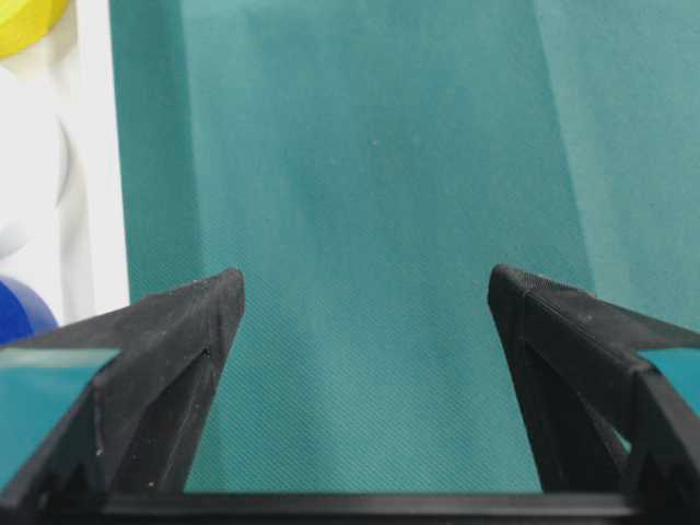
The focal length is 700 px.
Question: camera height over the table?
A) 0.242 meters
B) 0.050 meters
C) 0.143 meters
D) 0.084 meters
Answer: A) 0.242 meters

